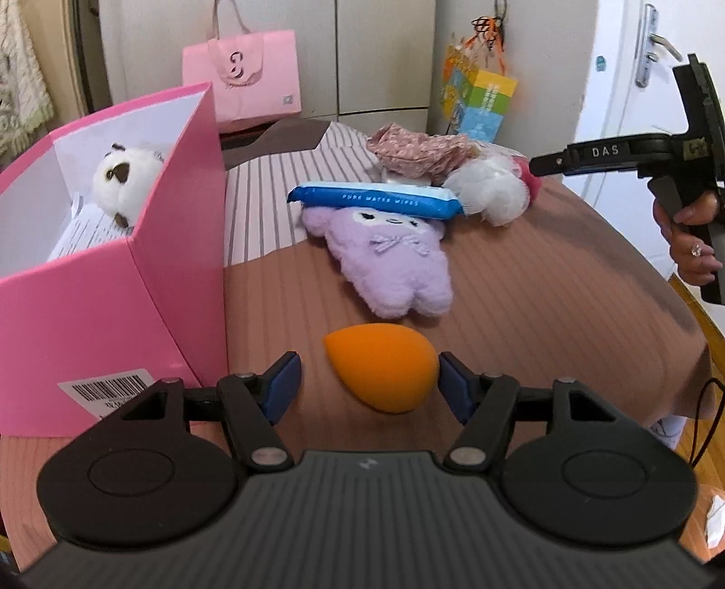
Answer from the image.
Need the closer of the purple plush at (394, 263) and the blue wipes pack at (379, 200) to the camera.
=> The closer one is the purple plush.
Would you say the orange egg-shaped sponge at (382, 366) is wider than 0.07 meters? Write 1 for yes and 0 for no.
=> 0
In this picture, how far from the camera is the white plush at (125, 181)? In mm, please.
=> It's roughly 213 millimeters from the lens.
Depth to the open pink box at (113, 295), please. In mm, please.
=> 78 millimeters, roughly.
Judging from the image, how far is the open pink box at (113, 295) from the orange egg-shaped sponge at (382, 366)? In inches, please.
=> Straight line: 4.1 inches.
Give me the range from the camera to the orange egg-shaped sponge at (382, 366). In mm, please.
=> 136 millimeters.
